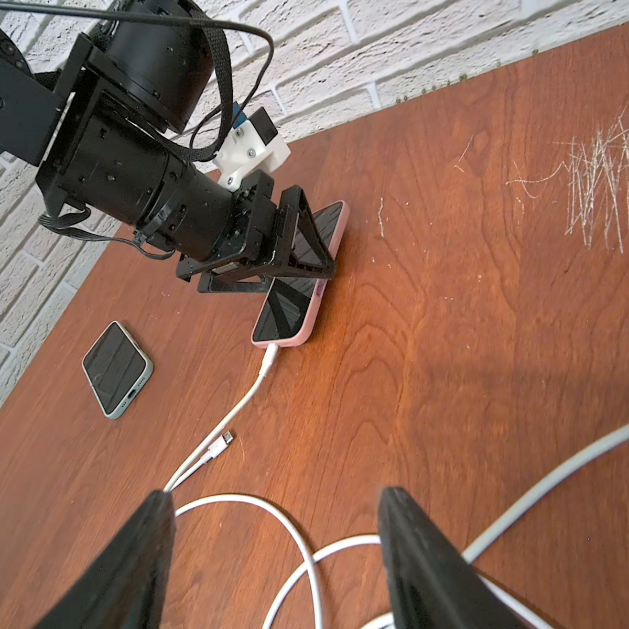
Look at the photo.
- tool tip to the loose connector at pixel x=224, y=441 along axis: 0.160 m
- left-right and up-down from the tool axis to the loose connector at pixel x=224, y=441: left by 0.048 m, down by 0.141 m
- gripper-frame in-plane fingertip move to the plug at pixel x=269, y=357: left by 0.011 m, down by 0.089 m
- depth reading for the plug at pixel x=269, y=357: 0.314 m
